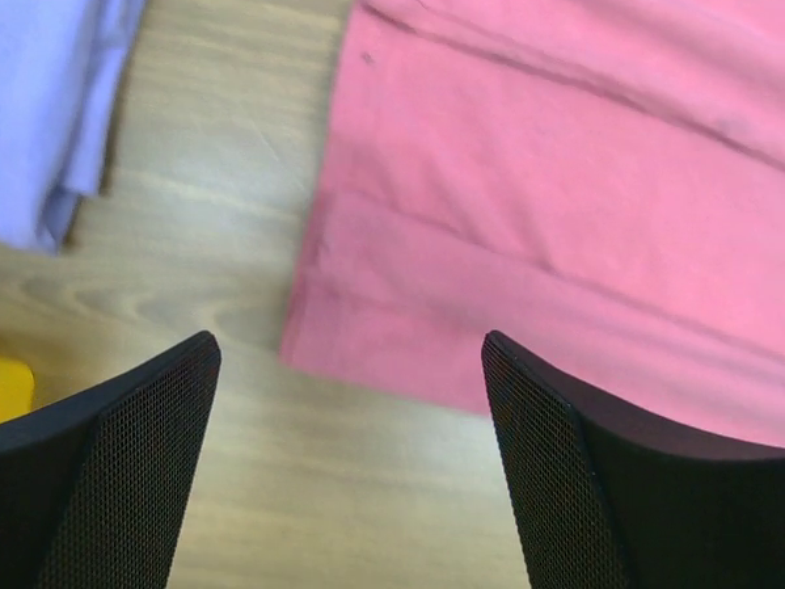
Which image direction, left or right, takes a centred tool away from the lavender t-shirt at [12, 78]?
right
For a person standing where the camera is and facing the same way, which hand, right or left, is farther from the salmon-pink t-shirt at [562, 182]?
left
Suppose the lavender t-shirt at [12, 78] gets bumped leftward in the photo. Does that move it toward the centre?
no
